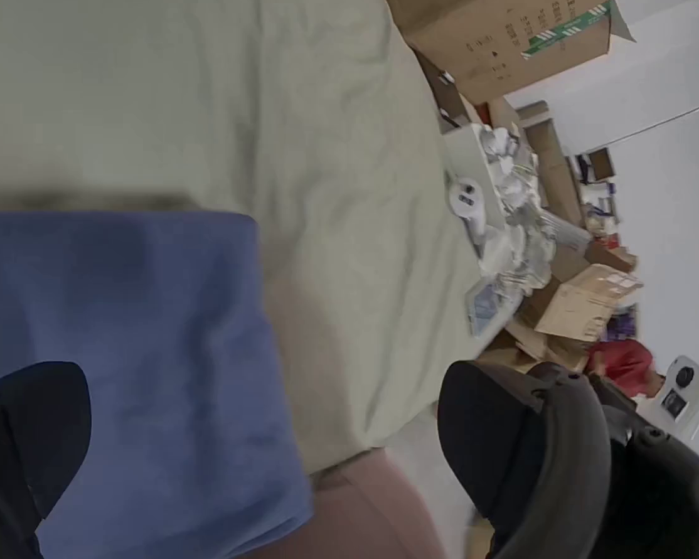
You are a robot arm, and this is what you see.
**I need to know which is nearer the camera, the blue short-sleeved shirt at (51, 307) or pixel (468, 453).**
pixel (468, 453)

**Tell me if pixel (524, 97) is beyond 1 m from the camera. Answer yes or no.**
yes

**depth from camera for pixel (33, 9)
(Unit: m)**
approximately 0.10 m

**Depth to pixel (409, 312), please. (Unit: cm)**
approximately 41 cm

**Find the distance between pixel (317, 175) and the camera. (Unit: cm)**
approximately 30 cm

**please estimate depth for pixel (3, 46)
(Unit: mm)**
approximately 94 mm

